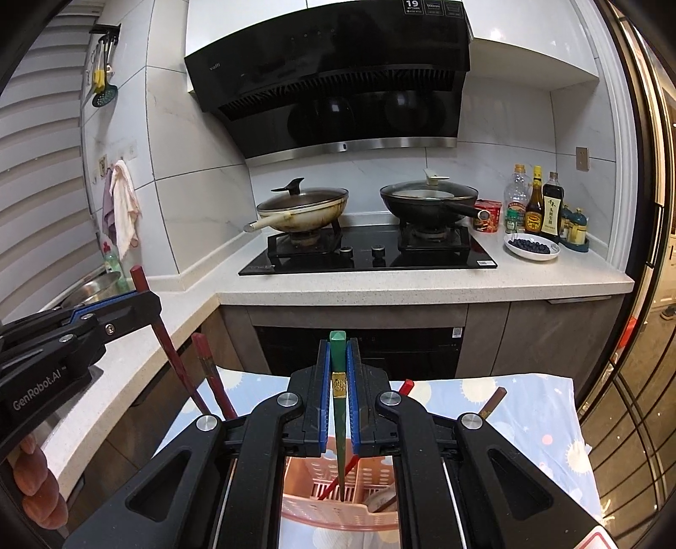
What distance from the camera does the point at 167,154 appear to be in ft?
1.972

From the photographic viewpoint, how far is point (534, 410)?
299 millimetres

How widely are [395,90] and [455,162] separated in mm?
398

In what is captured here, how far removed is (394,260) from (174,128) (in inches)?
32.23

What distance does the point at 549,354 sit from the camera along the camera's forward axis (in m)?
0.605

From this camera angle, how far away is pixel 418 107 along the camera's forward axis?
2.437 ft

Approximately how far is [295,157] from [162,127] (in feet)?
1.866

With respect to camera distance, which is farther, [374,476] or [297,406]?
[374,476]

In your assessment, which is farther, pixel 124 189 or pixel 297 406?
pixel 124 189

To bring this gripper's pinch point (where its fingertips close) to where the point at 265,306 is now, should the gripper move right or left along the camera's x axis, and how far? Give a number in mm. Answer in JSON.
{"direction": "left", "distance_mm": 201}

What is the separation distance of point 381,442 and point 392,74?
2.940 feet

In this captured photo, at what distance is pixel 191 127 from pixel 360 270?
761 mm

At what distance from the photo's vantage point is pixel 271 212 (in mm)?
757

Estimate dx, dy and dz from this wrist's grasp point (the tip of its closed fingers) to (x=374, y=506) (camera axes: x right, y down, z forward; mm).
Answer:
(38, 211, 82)

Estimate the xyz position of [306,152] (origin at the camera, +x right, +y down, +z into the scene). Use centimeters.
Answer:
(-13.4, -53.8, 97.3)

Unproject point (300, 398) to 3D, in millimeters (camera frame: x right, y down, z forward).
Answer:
(-13, 37, 79)

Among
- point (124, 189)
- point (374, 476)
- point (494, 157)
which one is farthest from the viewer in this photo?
point (494, 157)

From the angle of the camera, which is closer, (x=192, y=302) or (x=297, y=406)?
(x=297, y=406)

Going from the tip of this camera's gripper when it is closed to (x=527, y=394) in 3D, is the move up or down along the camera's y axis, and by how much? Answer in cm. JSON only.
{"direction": "down", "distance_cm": 14.9}

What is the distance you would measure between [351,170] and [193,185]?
0.628 m

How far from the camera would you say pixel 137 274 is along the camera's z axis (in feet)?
0.373

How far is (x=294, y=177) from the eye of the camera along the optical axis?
1079 mm

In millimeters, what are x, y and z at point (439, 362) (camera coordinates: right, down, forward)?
(281, 221, 682)

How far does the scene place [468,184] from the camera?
3.139 feet

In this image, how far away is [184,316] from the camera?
581 mm

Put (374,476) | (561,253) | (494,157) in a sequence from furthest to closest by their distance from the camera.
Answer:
(494,157) > (561,253) > (374,476)

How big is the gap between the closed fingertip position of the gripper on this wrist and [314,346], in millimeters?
624
